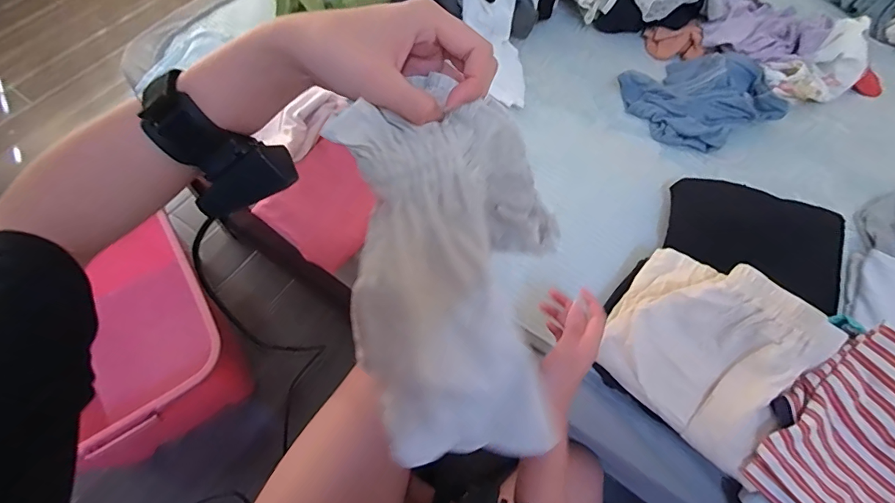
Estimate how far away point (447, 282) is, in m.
0.295
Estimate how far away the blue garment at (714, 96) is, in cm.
74.8
